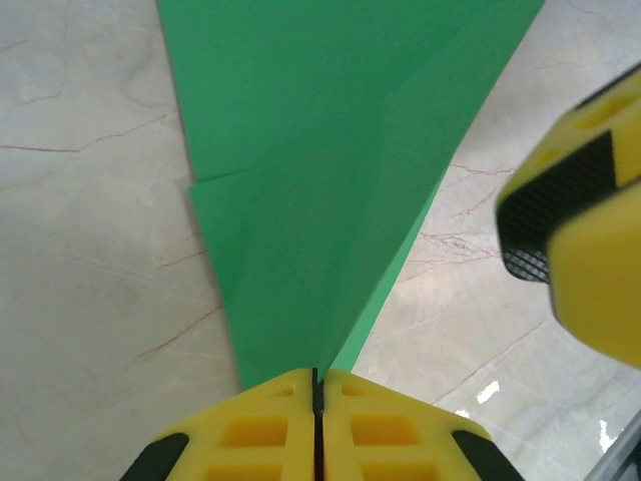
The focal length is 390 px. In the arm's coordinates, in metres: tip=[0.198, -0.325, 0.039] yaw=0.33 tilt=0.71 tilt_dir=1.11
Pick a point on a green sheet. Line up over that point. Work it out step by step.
Green sheet: pixel (331, 109)
Going straight down, the gripper lands at: (278, 368)
Gap right in the image ~ 0.017 m
Gap up in the image ~ 0.075 m
Image right, in the arm's axes = (cos(yaw), sin(yaw)) = (cos(0.33), sin(0.33)) = (0.946, 0.324)
Image up, in the arm's axes = (-sin(yaw), cos(yaw)) = (-0.324, 0.946)
Move = gap right * image right + gap up * image up = 0.017 * (0.946, 0.324) + 0.075 * (-0.324, 0.946) = (-0.008, 0.076) m
Target = tip + move = (0.198, -0.325) + (-0.008, 0.076) = (0.190, -0.249) m
Length of the move = sqrt((-0.008)**2 + 0.076**2) = 0.076 m
Lined up before moving (within 0.02 m)? 0.076 >= 0.02, so no
